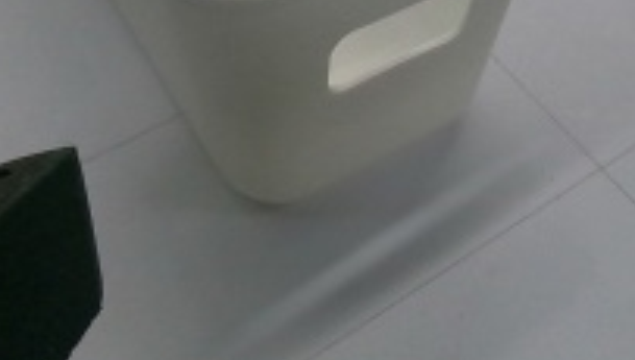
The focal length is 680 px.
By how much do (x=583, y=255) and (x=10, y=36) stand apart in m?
0.204

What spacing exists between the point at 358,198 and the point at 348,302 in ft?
0.112

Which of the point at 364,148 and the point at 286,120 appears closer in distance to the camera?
the point at 286,120

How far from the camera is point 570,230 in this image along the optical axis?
0.202m

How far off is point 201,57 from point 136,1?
46 millimetres

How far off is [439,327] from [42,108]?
14.5cm

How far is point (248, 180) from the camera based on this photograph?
19.4 cm

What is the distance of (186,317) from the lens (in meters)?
0.191

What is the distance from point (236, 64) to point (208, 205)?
7.3 cm

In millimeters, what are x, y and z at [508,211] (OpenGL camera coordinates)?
(59, -10, -206)

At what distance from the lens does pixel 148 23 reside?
19.0cm

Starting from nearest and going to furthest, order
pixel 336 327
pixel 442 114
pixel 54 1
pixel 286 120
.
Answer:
1. pixel 286 120
2. pixel 336 327
3. pixel 442 114
4. pixel 54 1

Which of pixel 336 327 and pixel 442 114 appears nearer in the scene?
pixel 336 327

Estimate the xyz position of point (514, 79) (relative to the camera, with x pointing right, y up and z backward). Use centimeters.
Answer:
(6.8, 3.4, -23.2)

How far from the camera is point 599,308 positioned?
0.189m

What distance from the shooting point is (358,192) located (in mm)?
210

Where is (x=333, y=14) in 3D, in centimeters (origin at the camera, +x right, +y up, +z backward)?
(0.4, 3.3, -14.1)

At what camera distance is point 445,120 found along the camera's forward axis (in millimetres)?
217

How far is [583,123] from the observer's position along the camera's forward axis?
0.222 meters

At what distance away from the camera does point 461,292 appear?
0.631 feet

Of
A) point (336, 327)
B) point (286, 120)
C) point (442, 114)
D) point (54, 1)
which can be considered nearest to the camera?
point (286, 120)

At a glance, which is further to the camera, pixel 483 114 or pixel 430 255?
pixel 483 114

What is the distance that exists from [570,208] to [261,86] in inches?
4.30
